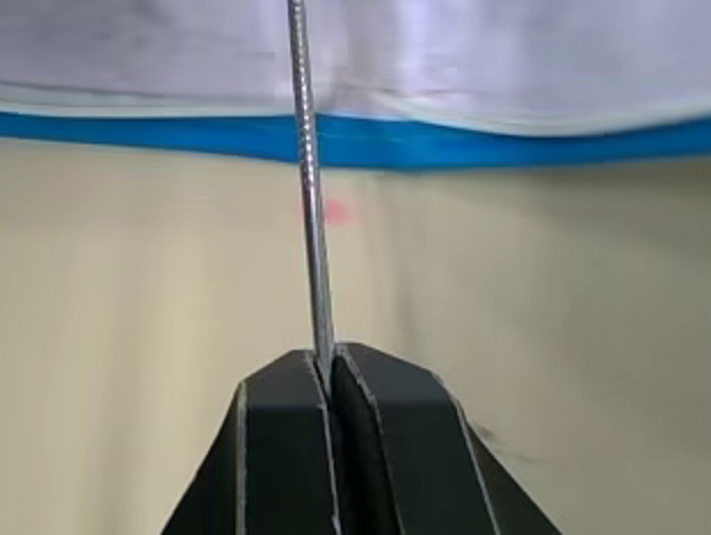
- I need to know: is the spot at pixel (632,152) nearer the camera than the spot at pixel (81,437) is?
- no
- I need to know: is the spot at pixel (152,282) nearer the camera than the spot at pixel (485,257) is?
- yes
- Quick sanity check: the spot at pixel (168,56) more than 80mm out from the camera?
- yes
- the camera and the spot at pixel (106,428) less than 200mm apart?
- yes
